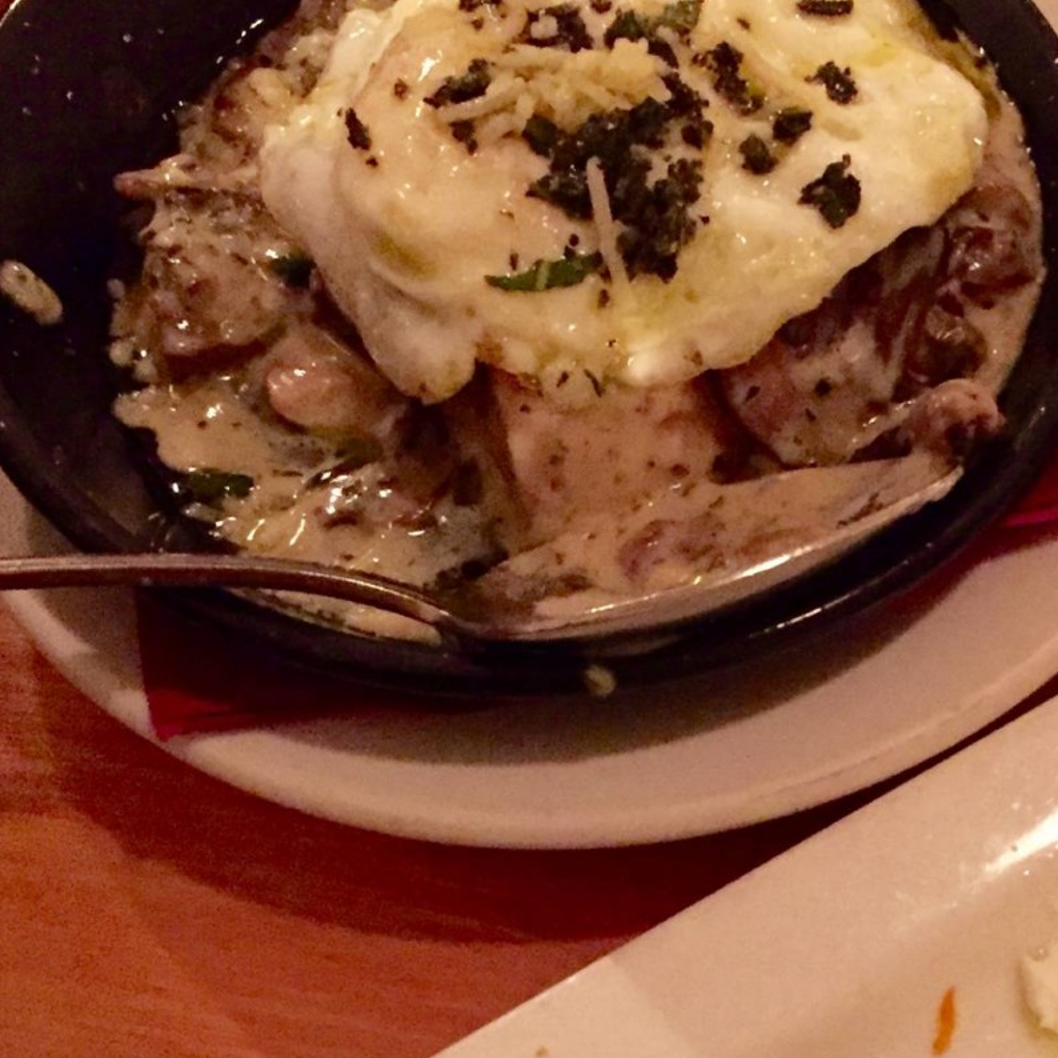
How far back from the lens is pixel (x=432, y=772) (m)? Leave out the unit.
0.374
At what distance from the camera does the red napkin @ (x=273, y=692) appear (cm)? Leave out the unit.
37.5
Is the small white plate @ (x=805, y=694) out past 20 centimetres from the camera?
Yes.
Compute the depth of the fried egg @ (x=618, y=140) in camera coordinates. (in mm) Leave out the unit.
384
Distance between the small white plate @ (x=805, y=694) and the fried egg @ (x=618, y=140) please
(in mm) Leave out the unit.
82
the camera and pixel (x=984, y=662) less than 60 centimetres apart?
Yes.
